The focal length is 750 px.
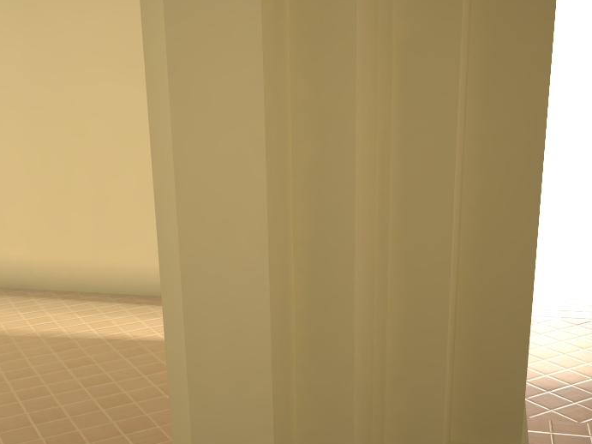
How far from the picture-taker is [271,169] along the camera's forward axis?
2742mm

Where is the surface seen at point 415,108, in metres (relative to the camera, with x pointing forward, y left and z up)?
(3.61, -0.56, 0.52)

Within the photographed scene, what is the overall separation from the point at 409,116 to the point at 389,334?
42.8 inches

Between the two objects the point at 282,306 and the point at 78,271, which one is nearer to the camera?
the point at 282,306

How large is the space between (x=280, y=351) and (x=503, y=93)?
7.64 ft

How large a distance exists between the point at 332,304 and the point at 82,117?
7.83 m

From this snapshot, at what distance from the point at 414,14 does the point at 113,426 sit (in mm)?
4243

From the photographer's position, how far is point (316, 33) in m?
2.91

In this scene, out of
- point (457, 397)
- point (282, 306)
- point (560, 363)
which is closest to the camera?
point (282, 306)

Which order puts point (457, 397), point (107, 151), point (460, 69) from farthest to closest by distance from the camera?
point (107, 151) → point (457, 397) → point (460, 69)

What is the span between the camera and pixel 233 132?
106 inches

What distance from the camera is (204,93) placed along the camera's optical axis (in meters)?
2.69

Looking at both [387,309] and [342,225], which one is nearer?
[342,225]

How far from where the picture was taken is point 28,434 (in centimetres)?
602

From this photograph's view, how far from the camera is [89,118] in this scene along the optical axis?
33.1 feet

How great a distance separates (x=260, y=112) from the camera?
265cm

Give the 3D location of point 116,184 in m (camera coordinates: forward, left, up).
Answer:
(10.16, 2.41, 0.49)

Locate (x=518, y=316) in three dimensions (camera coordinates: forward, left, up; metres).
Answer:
(4.63, -1.38, -0.59)

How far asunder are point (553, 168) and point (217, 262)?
24.3 meters

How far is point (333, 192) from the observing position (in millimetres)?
2992

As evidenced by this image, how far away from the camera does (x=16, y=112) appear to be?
10.3 m

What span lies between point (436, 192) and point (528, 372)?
13.9 feet
